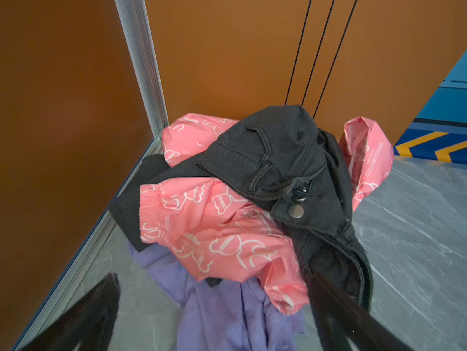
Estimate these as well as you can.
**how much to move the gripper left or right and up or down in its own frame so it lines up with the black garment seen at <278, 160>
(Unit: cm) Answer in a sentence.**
To center the black garment seen at <278, 160> on the tool axis, the gripper moves 9.0 centimetres right and 2.4 centimetres down.

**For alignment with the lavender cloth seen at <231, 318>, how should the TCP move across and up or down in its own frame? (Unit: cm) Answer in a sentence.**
Aligning the claw with the lavender cloth seen at <231, 318> in the gripper frame takes 1.9 centimetres right and 16.8 centimetres down.

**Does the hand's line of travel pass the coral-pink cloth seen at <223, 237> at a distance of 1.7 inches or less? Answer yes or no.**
no

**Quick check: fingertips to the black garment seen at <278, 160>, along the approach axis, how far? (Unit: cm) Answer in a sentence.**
Along where the gripper points, the separation between its tips and the black garment seen at <278, 160> is 19.7 centimetres.

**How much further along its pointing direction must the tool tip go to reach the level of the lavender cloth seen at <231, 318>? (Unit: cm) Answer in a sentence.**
Along the gripper's pointing direction, the lavender cloth seen at <231, 318> lies ahead of the fingertips by 7.7 centimetres.

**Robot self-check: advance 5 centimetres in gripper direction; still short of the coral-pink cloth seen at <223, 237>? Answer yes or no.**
yes

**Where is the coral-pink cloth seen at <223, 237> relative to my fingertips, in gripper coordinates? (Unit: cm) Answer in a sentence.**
In the end effector's own frame, reaching the coral-pink cloth seen at <223, 237> takes a move of 0.8 centimetres right, 5.8 centimetres down and 9.1 centimetres forward.

